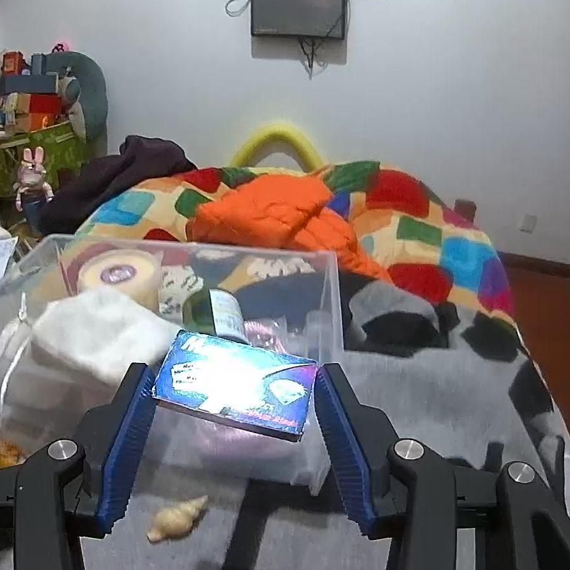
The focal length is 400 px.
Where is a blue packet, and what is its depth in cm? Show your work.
Location: (211, 377)
Edges: (161, 367), (309, 402)
Size in the image = √((309 - 161)² + (402 - 367)²) = 152 px
Physical size ≈ 4.7 cm
Depth = focal length × physical size / size in the image = 400 × 4.7 / 152 = 12.4 cm
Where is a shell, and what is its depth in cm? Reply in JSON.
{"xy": [172, 522], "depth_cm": 18.4}
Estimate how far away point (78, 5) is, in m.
1.561
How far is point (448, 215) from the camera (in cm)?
79.8
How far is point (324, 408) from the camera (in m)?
0.103
